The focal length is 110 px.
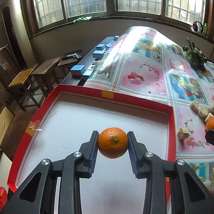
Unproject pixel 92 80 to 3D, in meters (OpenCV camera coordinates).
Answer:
(-0.038, -0.069, 0.271)

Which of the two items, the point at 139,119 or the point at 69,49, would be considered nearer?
the point at 139,119

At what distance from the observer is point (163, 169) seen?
2.31 inches

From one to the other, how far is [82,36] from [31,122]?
1350 mm

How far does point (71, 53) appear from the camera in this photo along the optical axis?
112.8 cm

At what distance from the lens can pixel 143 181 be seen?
0.132m

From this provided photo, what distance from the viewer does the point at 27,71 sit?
1.046 m

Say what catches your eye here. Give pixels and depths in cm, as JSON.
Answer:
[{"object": "red-rimmed box", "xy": [172, 127], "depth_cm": 16.5}]

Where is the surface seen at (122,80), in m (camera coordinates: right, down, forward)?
(0.040, -0.068, 0.272)

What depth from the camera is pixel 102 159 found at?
0.519 ft

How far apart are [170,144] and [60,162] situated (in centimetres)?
16.9

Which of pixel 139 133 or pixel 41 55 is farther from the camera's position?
pixel 41 55

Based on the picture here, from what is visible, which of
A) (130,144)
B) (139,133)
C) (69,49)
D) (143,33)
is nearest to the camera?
(130,144)

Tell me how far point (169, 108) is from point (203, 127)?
116mm

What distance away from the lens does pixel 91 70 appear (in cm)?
30.4

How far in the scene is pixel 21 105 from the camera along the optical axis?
3.999ft

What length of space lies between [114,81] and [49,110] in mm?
172

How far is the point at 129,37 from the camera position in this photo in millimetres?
367
